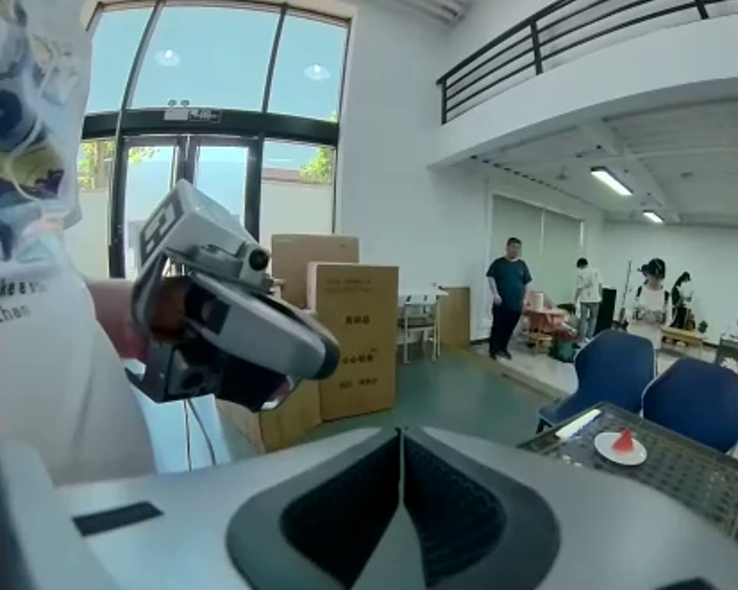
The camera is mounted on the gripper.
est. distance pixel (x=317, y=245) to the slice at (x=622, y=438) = 2.20 metres
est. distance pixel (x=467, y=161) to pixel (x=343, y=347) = 3.33 metres
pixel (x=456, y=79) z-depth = 2.89 metres
